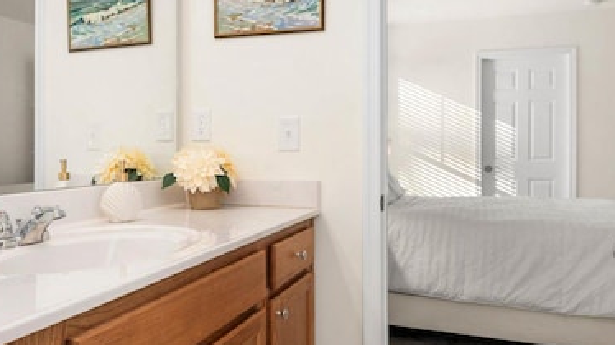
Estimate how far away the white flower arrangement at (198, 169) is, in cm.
187.2
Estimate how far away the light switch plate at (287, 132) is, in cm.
197.9
